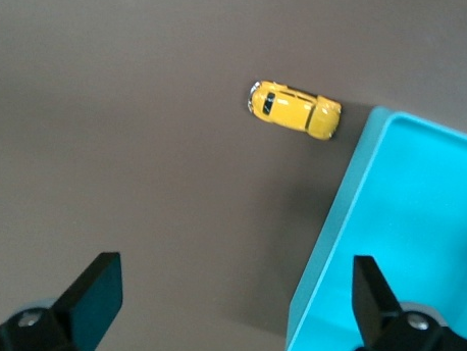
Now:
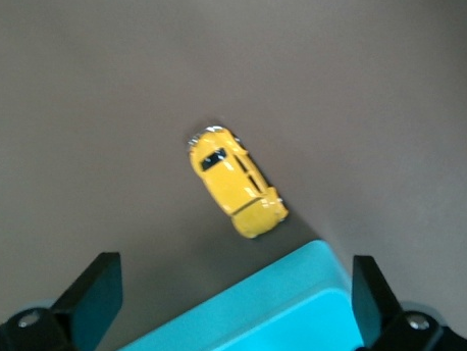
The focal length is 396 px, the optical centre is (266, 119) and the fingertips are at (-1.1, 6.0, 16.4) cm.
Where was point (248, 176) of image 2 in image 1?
[298, 98]
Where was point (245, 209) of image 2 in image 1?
[311, 120]
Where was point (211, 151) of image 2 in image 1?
[264, 101]
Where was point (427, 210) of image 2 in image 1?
[432, 37]
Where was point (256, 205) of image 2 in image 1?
[316, 113]
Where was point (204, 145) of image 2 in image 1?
[257, 101]
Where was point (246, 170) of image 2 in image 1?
[294, 95]
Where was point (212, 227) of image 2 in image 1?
[302, 145]
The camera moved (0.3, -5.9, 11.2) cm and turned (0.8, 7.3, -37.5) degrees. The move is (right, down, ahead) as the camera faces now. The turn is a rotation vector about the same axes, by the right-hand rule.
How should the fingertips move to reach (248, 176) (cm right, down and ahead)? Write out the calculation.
In image 1: (298, 98)
Lens distortion: small
With the camera's turn undone = (298, 98) rotated by (-0.8, -7.3, 37.5) degrees = (255, 111)
Disparity in y = 111 − 176 = -65 px
Pixels from centre = 111 − 119 = -8 px
Depth = (focal length × move down − pixels from centre × move ahead) ÷ disparity = (396 × (-5.9) − (-8) × 11.2) ÷ (-65) = (-2336.4 − (-89.6)) ÷ (-65) = -2246.8 ÷ (-65) = 34.6 cm
Right of the camera = (x − centre x) × depth ÷ focal length = (248 − 266) × 34.6 ÷ 396 = -1.6 cm
Down from the camera = (y − centre y) × depth ÷ focal length = (176 − 119) × 34.6 ÷ 396 = 5.0 cm
Offset = (right, down, depth) − fingertips = (-1.6, 5.0, 34.6) − (-1.1, 6.0, 16.4) = (-0.5, -1.0, 18.2) cm
If I closed now, would that point be between the fingertips? no
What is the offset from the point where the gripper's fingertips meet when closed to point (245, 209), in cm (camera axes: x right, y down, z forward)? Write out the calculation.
In image 1: (311, 120)
Lens distortion: small
With the camera's turn undone = (311, 120) rotated by (-0.8, -7.3, 37.5) degrees = (252, 136)
Disparity in y = 136 − 209 = -73 px
Pixels from centre = 136 − 119 = 17 px
Depth = (focal length × move down − pixels from centre × move ahead) ÷ disparity = (396 × (-5.9) − 17 × 11.2) ÷ (-73) = (-2336.4 − 190.4) ÷ (-73) = -2526.8 ÷ (-73) = 34.6 cm
Right of the camera = (x − centre x) × depth ÷ focal length = (245 − 266) × 34.6 ÷ 396 = -1.8 cm
Down from the camera = (y − centre y) × depth ÷ focal length = (209 − 119) × 34.6 ÷ 396 = 7.9 cm
Offset = (right, down, depth) − fingertips = (-1.8, 7.9, 34.6) − (-1.1, 6.0, 16.4) = (-0.7, 1.9, 18.2) cm
If I closed now, would that point be between the fingertips? no
